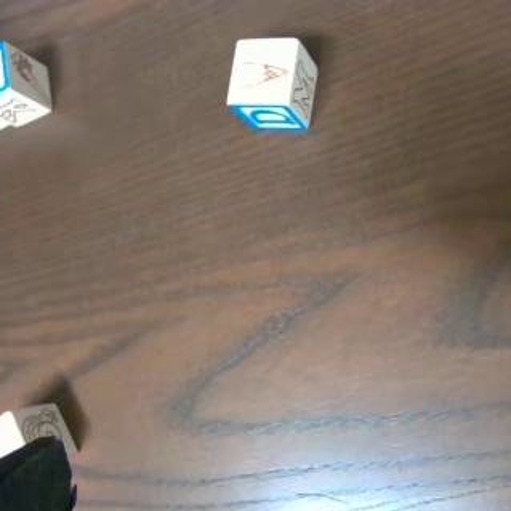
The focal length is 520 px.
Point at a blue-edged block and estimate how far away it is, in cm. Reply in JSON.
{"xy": [276, 119], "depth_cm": 23.8}
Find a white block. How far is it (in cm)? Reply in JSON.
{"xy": [273, 87], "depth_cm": 22.3}
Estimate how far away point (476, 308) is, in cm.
21.5
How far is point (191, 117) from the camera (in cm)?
26.8
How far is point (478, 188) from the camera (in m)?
0.219
